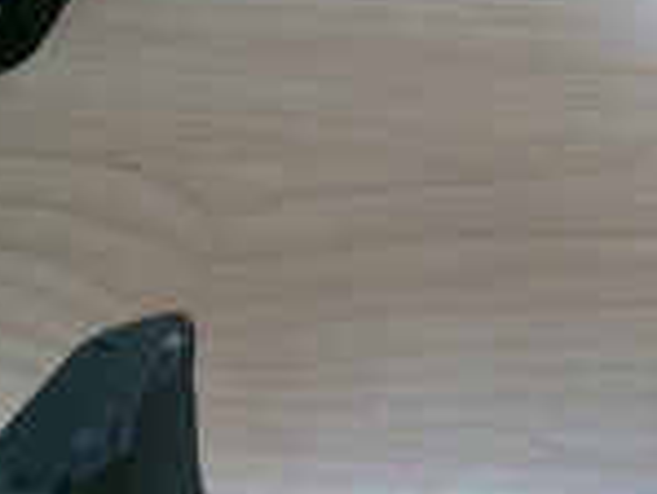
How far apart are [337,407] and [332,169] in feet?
0.182

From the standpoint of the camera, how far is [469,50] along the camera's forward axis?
215mm

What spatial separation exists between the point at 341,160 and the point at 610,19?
68mm

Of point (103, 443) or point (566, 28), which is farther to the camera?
point (566, 28)

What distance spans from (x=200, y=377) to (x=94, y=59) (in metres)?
0.097

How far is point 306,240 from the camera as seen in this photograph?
0.634 feet

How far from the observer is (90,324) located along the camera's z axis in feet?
0.631

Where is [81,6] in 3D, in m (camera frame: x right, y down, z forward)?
(-0.062, -0.060, 0.253)

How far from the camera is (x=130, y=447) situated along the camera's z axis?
78 millimetres

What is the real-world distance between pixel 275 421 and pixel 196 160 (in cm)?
6.7

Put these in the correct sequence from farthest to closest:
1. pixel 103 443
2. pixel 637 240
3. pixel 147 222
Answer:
pixel 147 222
pixel 637 240
pixel 103 443

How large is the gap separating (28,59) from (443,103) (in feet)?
0.348

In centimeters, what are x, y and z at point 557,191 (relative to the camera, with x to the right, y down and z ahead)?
(4.5, -1.1, 18.7)

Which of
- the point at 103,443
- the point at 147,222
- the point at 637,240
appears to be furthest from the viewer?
the point at 147,222

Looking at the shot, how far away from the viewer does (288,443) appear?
0.550 feet

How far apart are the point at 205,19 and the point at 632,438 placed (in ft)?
0.477

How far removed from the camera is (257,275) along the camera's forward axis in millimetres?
191

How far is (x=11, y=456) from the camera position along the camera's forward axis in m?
0.073

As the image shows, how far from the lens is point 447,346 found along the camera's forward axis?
0.565ft

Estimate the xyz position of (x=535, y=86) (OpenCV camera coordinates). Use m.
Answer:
(0.044, -0.034, 0.204)

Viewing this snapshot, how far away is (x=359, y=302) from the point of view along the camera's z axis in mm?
182

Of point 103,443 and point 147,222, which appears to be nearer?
point 103,443

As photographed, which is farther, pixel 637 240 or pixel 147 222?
pixel 147 222
